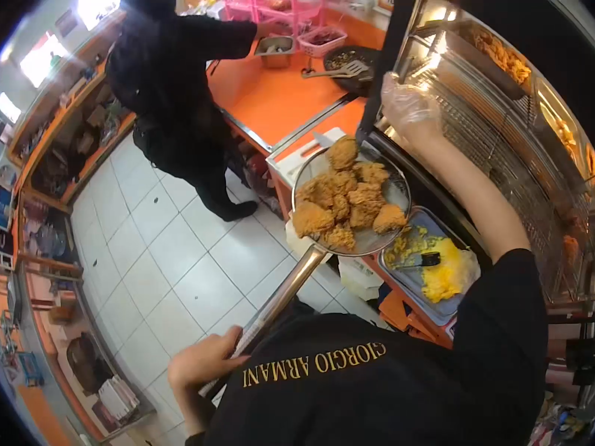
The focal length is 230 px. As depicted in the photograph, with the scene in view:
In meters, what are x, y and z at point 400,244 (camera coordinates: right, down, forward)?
(0.282, 0.059, 0.581)

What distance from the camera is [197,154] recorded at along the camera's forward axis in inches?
33.01

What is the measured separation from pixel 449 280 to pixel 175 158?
3.439 ft

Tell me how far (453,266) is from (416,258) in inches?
4.40

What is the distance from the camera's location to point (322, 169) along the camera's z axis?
63.5 centimetres

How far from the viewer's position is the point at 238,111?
78.6cm

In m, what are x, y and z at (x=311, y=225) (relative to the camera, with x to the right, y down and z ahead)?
(0.030, 0.004, 0.498)

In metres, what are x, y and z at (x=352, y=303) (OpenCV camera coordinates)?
(0.326, 0.486, 1.287)

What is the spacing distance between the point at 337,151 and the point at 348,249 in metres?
0.251

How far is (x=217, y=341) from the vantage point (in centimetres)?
27.4

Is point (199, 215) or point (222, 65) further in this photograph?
point (199, 215)

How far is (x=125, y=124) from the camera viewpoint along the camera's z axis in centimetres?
179.9

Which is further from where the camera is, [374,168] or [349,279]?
[349,279]

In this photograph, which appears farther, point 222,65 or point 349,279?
point 349,279

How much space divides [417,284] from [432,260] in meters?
0.079

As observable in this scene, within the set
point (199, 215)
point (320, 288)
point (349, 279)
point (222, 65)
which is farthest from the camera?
point (199, 215)

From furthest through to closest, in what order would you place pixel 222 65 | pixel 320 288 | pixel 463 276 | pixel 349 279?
pixel 320 288
pixel 349 279
pixel 222 65
pixel 463 276

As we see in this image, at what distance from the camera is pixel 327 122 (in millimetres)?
715

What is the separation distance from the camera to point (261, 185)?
56.88 inches

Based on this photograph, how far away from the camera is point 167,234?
1535 mm

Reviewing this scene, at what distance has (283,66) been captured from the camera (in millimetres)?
758

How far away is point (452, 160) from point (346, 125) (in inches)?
20.10

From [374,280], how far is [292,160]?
0.683 m
